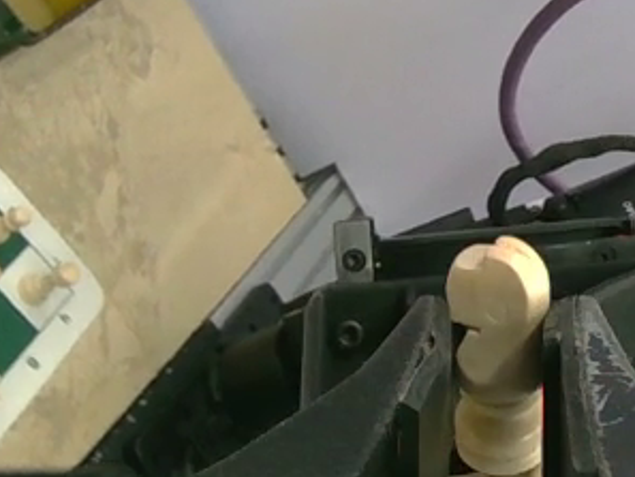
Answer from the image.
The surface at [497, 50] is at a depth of 0.803 metres.
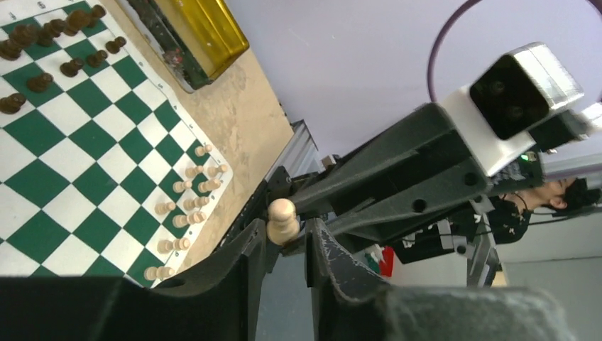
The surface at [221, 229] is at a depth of 0.496 metres.
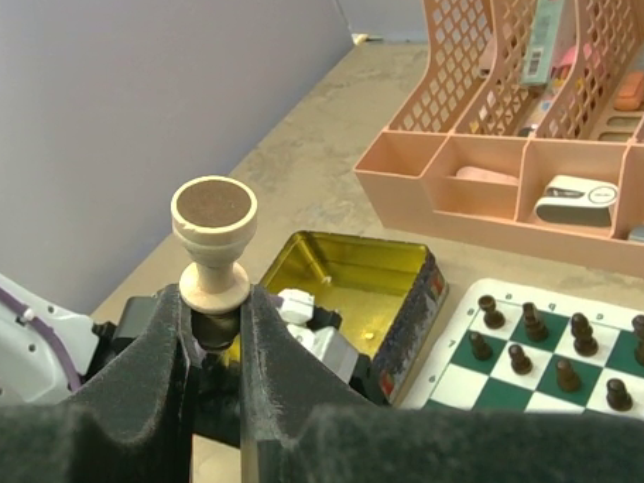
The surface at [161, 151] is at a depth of 0.881 metres.
